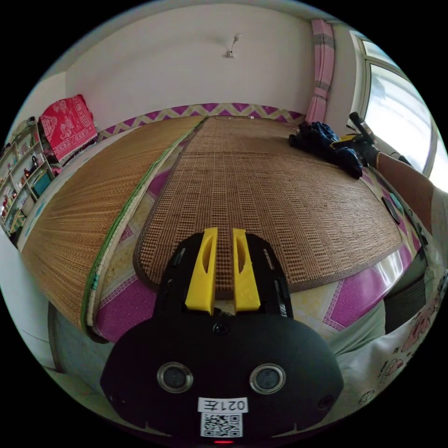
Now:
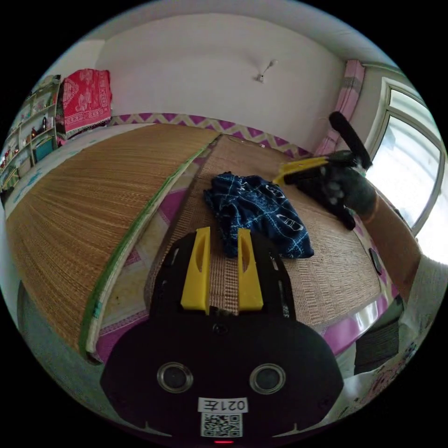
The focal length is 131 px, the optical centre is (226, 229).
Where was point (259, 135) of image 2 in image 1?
[246, 108]
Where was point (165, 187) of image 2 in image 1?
[152, 170]
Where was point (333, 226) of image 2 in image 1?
[336, 175]
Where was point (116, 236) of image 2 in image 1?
[111, 219]
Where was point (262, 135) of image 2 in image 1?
[249, 107]
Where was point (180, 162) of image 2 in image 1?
[165, 148]
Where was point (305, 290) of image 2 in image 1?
[309, 237]
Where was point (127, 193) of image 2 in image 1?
[119, 185]
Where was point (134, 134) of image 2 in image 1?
[122, 140]
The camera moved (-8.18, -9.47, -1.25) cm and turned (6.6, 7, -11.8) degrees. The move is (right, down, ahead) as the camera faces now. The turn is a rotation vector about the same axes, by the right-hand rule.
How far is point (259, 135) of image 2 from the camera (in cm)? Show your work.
In image 1: (246, 108)
Lens distortion: too large to triangulate
Depth by eye ≈ 209.6 cm
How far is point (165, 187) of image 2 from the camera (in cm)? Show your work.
In image 1: (152, 170)
Lens distortion: too large to triangulate
Depth by eye ≈ 48.7 cm
